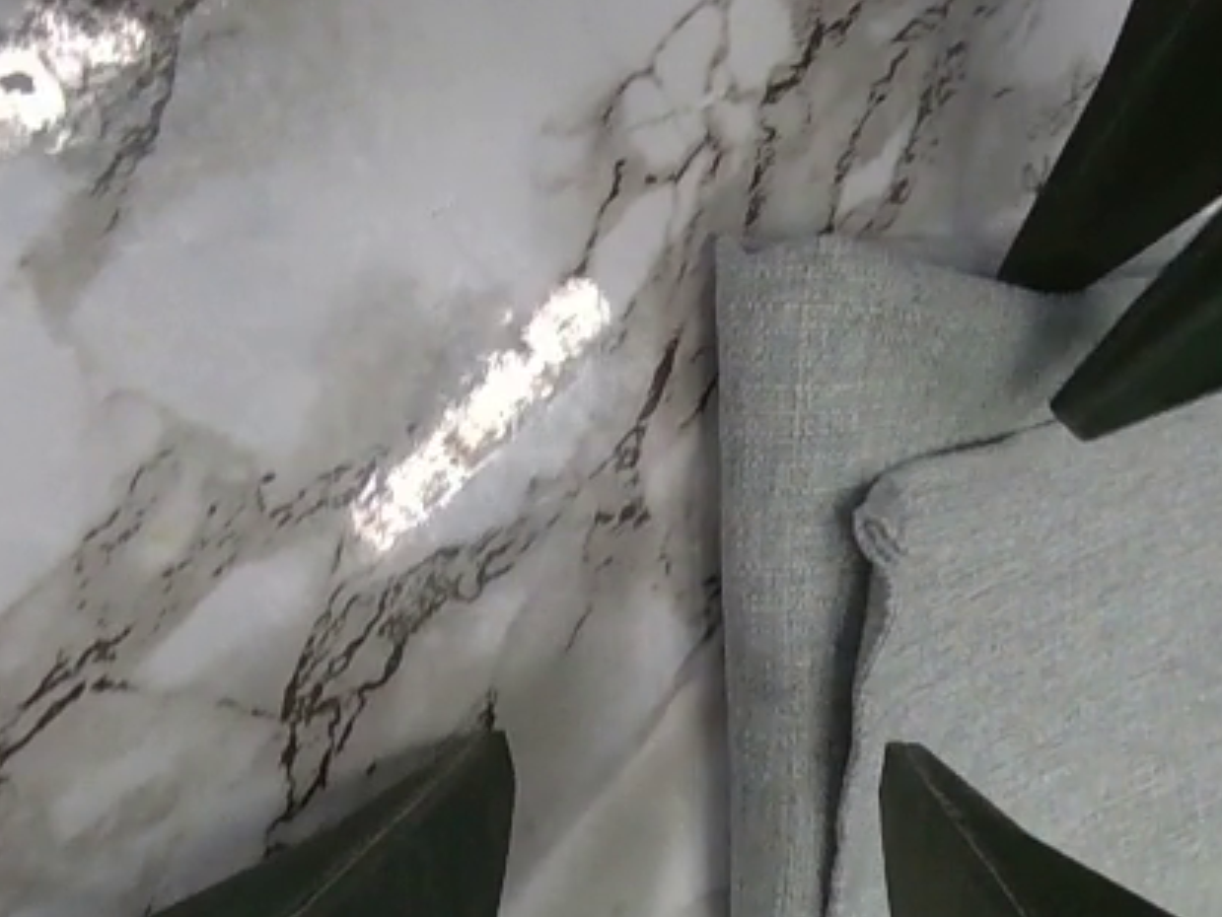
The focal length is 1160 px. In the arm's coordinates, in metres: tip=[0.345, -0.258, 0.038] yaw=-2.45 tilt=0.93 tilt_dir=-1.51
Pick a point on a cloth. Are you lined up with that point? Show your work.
Cloth: pixel (1137, 631)
Where the gripper would land if lowered straight down: (596, 737)
Gap right in the image ≈ 0.128 m
Gap up in the image ≈ 0.001 m
Image right, in the arm's axes = (cos(yaw), sin(yaw)) = (cos(-2.45), sin(-2.45)) = (-0.770, -0.638)
Image up, in the arm's axes = (-sin(yaw), cos(yaw)) = (0.638, -0.770)
Move = gap right × image right + gap up × image up = 0.128 × (-0.770, -0.638) + 0.001 × (0.638, -0.770) = (-0.098, -0.082) m
New position = tip + move = (0.345, -0.258) + (-0.098, -0.082) = (0.247, -0.340) m
Distance to move = √((-0.098)² + (-0.082)²) = 0.128 m
Lined up (within 0.02 m)? 0.128 ≥ 0.02, so no
